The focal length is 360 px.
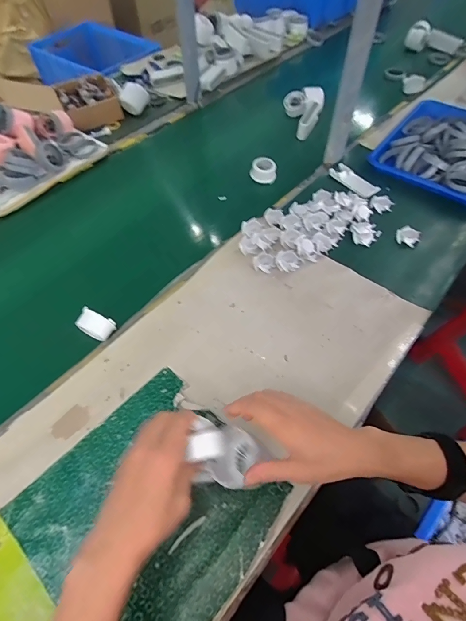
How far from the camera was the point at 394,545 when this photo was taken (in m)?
0.456

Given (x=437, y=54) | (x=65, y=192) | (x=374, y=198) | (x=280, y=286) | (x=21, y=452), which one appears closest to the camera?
(x=21, y=452)

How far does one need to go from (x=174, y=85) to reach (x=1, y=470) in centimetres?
101.7

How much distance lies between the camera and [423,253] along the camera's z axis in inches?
24.42

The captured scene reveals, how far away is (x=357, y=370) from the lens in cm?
50.3

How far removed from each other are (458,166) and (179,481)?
0.742 metres

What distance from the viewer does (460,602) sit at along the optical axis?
212mm

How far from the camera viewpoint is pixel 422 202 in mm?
704

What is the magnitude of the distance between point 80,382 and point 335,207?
52.7 centimetres

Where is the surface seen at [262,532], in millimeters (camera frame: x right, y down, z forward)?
(33, 242, 388)

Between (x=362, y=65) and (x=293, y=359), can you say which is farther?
(x=362, y=65)

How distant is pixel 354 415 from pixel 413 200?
1.548 ft

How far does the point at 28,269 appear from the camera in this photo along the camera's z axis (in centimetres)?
77.0

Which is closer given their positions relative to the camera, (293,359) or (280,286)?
(293,359)

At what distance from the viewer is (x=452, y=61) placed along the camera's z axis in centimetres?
100.3

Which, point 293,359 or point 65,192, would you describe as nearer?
point 293,359

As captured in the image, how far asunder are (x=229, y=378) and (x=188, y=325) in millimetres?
108

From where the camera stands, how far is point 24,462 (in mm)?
438

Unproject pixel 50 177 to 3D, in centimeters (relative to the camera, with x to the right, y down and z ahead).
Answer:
(-38.8, -28.2, 75.4)

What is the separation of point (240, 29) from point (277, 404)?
107.6 cm

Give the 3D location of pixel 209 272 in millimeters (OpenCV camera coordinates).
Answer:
(-40, -64, 601)

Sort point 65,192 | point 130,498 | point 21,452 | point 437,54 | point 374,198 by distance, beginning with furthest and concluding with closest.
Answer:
point 437,54 → point 65,192 → point 374,198 → point 21,452 → point 130,498

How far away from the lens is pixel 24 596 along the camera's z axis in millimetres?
362
